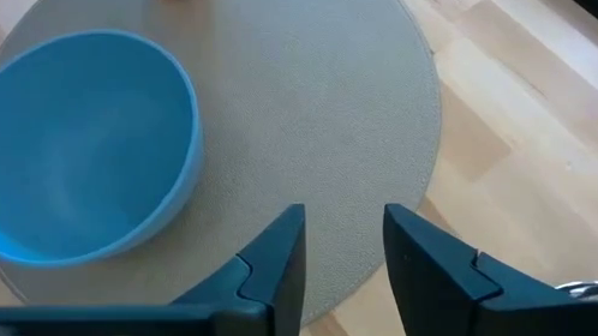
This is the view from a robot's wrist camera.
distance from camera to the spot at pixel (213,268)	275 mm
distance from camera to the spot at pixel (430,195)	278 mm
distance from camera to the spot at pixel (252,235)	280 mm
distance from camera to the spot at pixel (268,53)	327 mm
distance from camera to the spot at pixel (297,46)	326 mm
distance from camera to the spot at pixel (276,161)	295 mm
